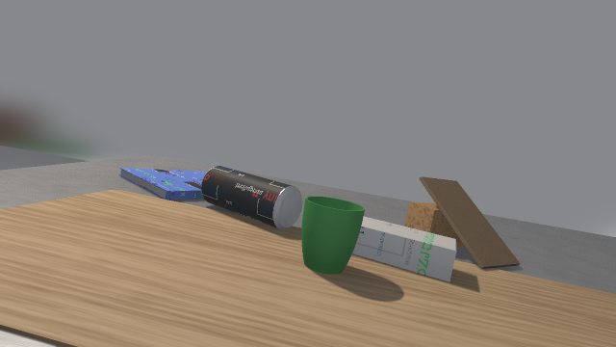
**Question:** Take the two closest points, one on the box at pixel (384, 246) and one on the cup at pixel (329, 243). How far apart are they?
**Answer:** 3.1 cm

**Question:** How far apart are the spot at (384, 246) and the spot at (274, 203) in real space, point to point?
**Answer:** 12.7 cm

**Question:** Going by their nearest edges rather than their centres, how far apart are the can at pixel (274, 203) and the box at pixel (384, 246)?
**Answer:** 5.3 cm

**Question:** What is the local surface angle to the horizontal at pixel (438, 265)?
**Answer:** 90°

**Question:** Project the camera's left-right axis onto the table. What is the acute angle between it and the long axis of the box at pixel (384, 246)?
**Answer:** 23°

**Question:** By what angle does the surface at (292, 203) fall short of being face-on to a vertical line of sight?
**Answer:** 90°

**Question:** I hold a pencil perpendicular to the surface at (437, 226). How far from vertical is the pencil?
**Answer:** 90°

